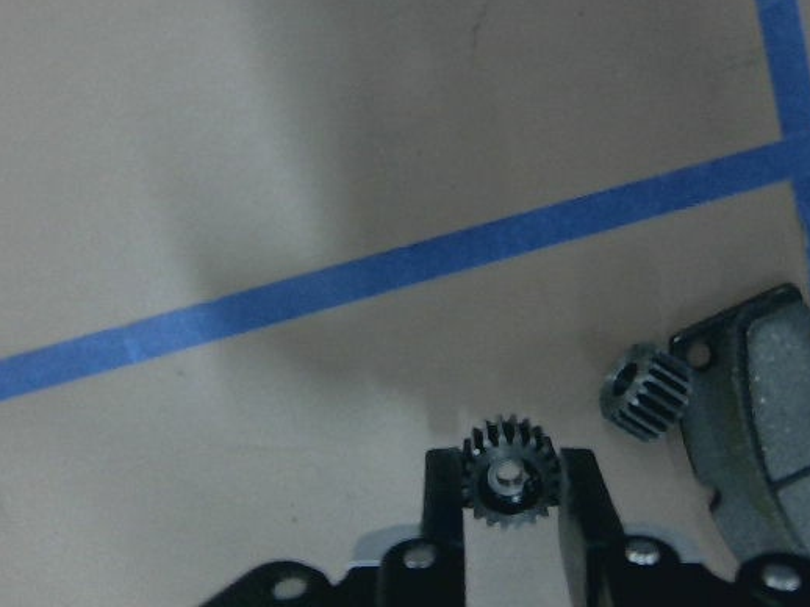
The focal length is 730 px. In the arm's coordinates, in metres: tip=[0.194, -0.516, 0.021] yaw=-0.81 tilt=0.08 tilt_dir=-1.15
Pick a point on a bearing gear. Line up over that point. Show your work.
Bearing gear: pixel (508, 457)
Going straight down, the gripper lands at: (494, 445)
Error right in the image: about -0.002 m
Error up in the image: about 0.013 m
Image right, in the arm's axes = (cos(yaw), sin(yaw)) = (cos(-0.81), sin(-0.81)) = (0.689, -0.724)
Image up, in the arm's axes = (-sin(yaw), cos(yaw)) = (0.724, 0.689)
Move = error right * image right + error up * image up = -0.002 * (0.689, -0.724) + 0.013 * (0.724, 0.689) = (0.008, 0.010) m
Goal = tip + move = (0.194, -0.516) + (0.008, 0.010) = (0.202, -0.506) m
Distance to move = sqrt(0.008^2 + 0.010^2) = 0.013 m
Lined up before moving (within 0.02 m)? 0.013 < 0.02, so yes
